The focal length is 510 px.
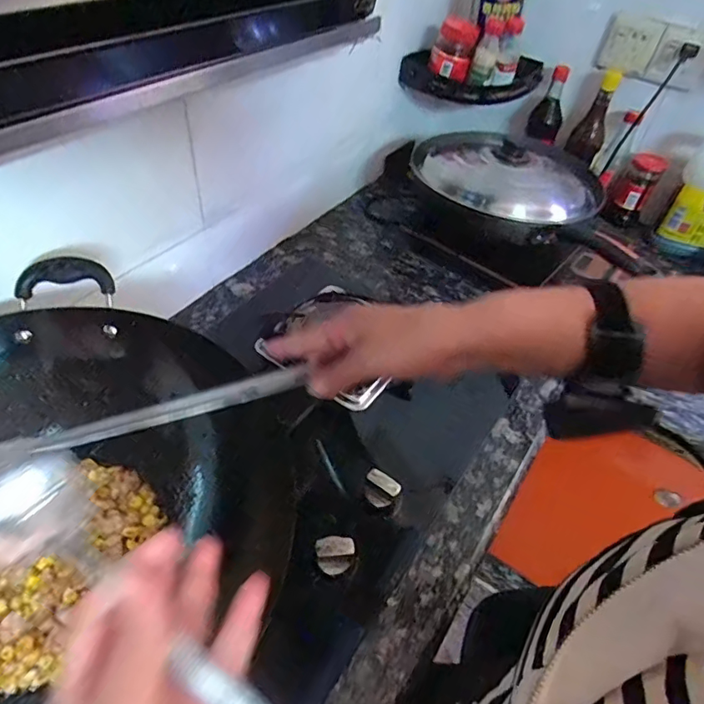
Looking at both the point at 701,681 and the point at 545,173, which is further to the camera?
the point at 545,173

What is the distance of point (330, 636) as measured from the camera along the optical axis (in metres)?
0.495

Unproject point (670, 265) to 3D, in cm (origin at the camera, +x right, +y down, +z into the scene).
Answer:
(67.1, -18.2, 107.1)

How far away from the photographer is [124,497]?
0.472 m

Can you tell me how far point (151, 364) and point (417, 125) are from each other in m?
0.961

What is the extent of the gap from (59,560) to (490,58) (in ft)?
3.605

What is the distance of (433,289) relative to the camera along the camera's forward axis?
887 mm

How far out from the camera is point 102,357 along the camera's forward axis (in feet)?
1.654

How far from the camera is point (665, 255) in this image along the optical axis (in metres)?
1.073

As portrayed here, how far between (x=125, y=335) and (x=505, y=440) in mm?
480

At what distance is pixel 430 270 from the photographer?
0.946 metres

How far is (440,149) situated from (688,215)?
538 millimetres

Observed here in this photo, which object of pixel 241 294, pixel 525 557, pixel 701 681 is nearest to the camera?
pixel 701 681

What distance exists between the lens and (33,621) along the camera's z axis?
40.1 centimetres

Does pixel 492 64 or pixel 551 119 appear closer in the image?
pixel 492 64

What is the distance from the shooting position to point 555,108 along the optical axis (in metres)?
1.117

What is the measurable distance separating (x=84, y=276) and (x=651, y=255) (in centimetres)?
107.3

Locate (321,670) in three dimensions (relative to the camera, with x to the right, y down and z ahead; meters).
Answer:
(-0.029, 0.299, 0.477)

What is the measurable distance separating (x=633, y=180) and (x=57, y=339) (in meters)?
1.124

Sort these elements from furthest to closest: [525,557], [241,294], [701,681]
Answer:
[525,557] → [241,294] → [701,681]

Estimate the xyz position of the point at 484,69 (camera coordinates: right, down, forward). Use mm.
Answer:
(264, -564, 1014)

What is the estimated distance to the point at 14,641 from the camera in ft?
1.282

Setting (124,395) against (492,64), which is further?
(492,64)
